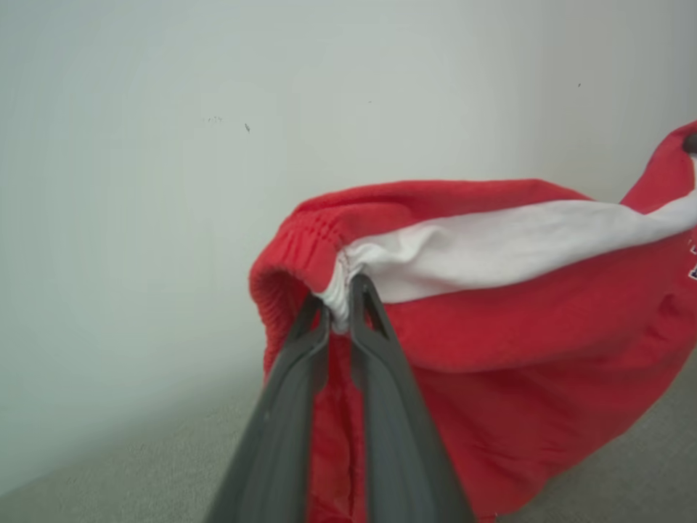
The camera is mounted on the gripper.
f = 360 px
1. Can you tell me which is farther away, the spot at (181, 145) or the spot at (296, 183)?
the spot at (296, 183)
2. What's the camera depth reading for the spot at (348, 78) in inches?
15.9 in
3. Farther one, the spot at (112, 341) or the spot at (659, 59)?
the spot at (659, 59)
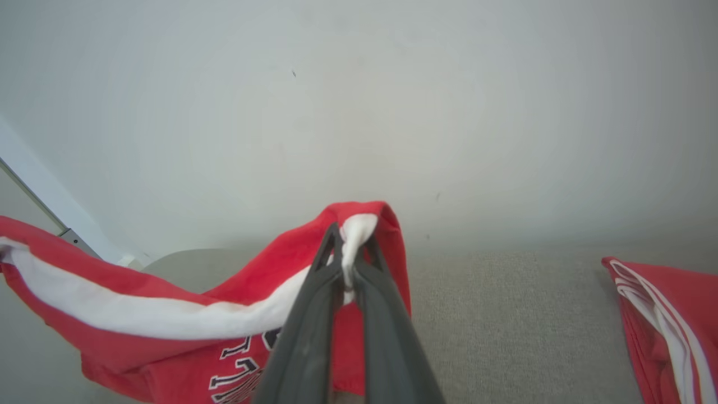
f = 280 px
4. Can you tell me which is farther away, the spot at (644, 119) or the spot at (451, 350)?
the spot at (644, 119)
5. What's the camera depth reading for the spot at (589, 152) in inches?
13.2 in
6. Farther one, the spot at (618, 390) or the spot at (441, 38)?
the spot at (441, 38)
